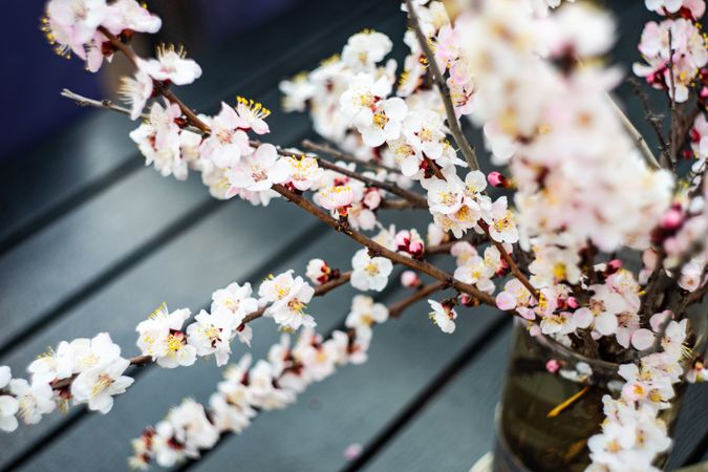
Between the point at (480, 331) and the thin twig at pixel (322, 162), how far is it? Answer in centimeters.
27.0 cm

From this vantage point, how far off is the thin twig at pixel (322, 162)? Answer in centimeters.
56.5 cm

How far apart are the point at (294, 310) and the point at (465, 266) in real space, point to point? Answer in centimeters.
8.9 cm

